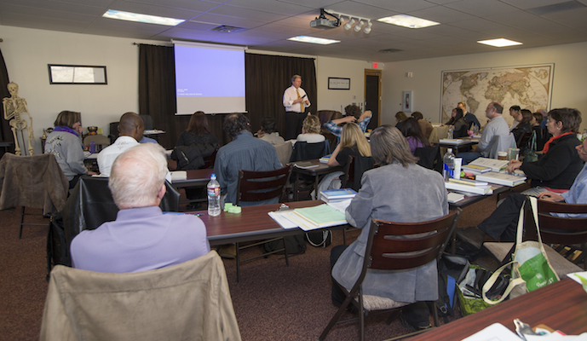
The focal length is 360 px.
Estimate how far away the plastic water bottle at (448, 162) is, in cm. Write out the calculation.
Edges: (449, 148), (447, 180)
Physical span ≈ 25.1 cm
Span in pixels = √((449 - 447)² + (180 - 148)²) = 32 px
Depth = focal length · physical span / span in pixels = 360 · 25.1 / 32 = 282.4 cm
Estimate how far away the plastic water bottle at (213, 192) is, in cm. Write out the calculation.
Edges: (213, 173), (214, 216)
Physical span ≈ 25.5 cm
Span in pixels = √((214 - 213)² + (216 - 173)²) = 43 px
Depth = focal length · physical span / span in pixels = 360 · 25.5 / 43 = 213.5 cm
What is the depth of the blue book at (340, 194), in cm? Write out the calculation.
Edges: (319, 195), (357, 192)
Physical span ≈ 24.3 cm
Span in pixels = √((357 - 319)² + (195 - 192)²) = 38 px
Depth = focal length · physical span / span in pixels = 360 · 24.3 / 38 = 230.2 cm
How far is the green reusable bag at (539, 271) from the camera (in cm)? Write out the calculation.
Edges: (524, 247), (542, 286)
Physical span ≈ 17.7 cm
Span in pixels = √((542 - 524)² + (286 - 247)²) = 43 px
Depth = focal length · physical span / span in pixels = 360 · 17.7 / 43 = 148.2 cm
